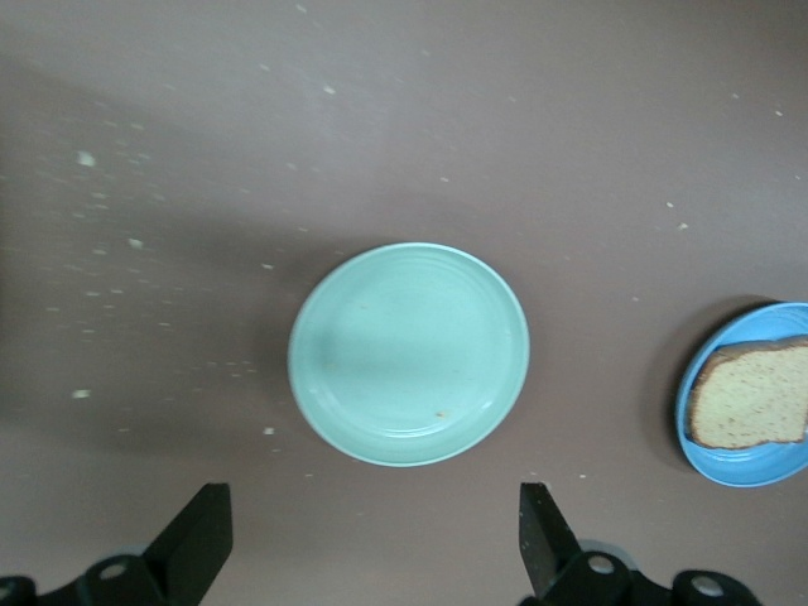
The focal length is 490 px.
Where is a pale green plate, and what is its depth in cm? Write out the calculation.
Position in the image: (410, 344)
Opposite edges: (289, 354), (528, 354)
Size in the image = 528 - 289 = 239 px
Actual size ~ 20.3 cm
Depth = focal length * actual size / size in the image = 490 * 20.3 / 239 = 41.6 cm
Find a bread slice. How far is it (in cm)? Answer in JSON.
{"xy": [750, 392], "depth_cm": 47.4}
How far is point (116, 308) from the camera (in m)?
0.380
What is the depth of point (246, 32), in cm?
34.2
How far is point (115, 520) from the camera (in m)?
0.431
